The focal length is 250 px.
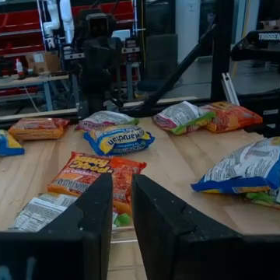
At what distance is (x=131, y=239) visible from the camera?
0.323 meters

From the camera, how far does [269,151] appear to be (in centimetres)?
39.3

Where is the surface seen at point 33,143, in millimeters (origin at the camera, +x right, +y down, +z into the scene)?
(-277, 9, 619)

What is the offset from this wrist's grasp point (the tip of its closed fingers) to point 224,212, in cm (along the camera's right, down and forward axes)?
(12.2, 8.2, 26.1)

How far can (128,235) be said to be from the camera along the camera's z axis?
0.329 meters

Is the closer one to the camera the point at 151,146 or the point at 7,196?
the point at 7,196

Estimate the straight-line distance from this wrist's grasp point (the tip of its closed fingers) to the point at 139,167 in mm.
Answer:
327

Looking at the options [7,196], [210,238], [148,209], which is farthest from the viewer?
[7,196]

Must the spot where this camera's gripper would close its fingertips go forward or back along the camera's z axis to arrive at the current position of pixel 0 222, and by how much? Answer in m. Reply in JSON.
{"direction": "forward", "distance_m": 0.237}

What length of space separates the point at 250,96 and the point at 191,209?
2.845 feet

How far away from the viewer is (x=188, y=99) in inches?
34.56

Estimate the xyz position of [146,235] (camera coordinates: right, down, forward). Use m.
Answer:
(0.002, 0.032, 0.085)

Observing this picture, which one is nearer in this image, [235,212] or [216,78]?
[235,212]

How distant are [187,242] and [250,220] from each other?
13.31 inches

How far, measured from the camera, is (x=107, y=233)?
7.4 centimetres

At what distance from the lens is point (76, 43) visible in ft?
1.825

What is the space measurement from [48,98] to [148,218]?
3079 mm

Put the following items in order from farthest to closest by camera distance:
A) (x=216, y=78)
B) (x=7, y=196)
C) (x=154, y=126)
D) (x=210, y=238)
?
(x=216, y=78), (x=154, y=126), (x=7, y=196), (x=210, y=238)

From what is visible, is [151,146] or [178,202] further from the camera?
[151,146]

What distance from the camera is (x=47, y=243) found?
33 mm

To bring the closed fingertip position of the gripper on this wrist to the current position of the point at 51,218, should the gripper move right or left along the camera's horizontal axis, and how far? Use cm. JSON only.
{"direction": "left", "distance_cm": 10.8}

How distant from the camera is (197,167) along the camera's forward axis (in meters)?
0.491

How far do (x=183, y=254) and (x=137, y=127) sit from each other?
1.600 ft

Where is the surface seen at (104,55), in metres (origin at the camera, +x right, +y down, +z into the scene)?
(-0.075, -0.177, 0.522)

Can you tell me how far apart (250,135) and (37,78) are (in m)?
2.615

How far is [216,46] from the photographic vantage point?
76.0 centimetres

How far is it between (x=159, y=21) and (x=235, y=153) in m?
4.563
